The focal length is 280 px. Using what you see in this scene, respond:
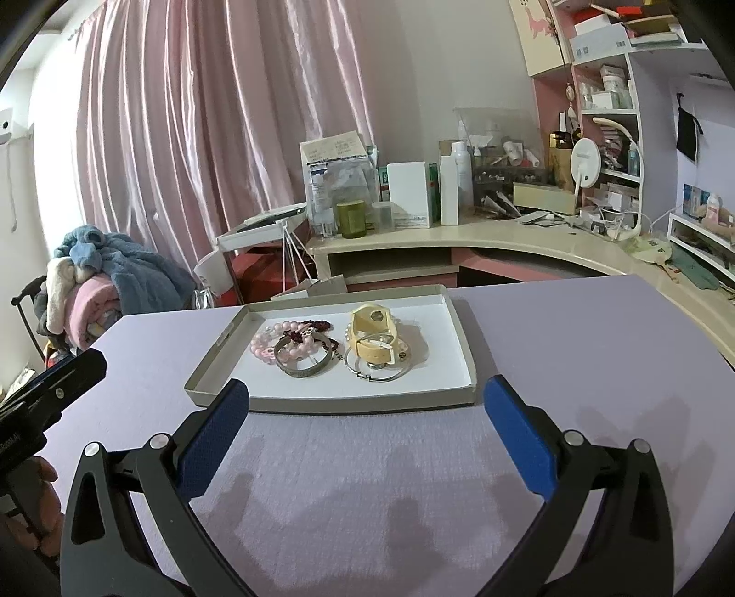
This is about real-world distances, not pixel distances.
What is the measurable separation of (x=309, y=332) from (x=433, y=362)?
15.7 centimetres

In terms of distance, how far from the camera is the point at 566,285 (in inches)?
14.88

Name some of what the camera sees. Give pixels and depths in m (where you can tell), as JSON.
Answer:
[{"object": "pink bead bracelet", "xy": [264, 347]}, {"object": "lilac worktop", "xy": [574, 358], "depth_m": 0.245}, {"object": "dark beaded strand", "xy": [317, 325]}, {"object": "shallow grey tray", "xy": [464, 354], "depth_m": 0.266}, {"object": "cream strap", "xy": [368, 333]}, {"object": "dark metal bangle", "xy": [303, 365]}]

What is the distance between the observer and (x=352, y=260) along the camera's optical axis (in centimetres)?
81.5

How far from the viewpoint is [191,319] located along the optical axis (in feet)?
1.50

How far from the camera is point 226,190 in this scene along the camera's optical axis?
3.152 feet

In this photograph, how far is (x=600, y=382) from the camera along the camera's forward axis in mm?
205

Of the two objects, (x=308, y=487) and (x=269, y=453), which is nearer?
(x=308, y=487)

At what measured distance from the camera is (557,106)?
786mm

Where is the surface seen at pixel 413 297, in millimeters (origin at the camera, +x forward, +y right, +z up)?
(388, 64, 2)

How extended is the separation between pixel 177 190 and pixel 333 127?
0.70 meters

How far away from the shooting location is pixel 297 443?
219mm

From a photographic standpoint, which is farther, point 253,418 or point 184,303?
point 184,303

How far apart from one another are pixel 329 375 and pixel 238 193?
0.99 metres

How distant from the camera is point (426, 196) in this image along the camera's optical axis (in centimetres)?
72.8

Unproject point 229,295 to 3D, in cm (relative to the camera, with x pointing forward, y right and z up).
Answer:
(76.9, -40.5, 1.0)

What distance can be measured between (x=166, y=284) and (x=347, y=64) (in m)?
1.13

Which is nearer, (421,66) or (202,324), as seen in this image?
(202,324)
